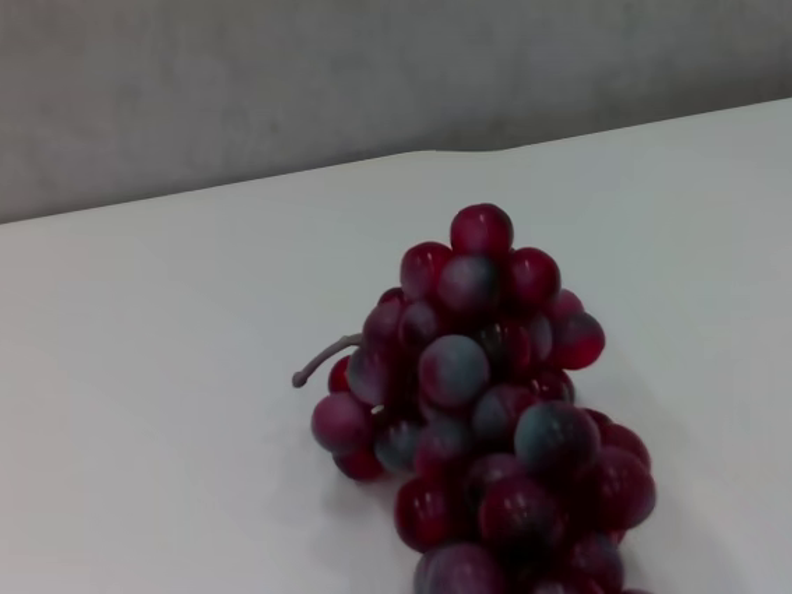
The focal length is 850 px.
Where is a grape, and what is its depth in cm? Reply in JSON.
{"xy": [341, 422], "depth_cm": 24.6}
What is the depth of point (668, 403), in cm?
27.0
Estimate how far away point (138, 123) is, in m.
0.490
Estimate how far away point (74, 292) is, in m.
0.411
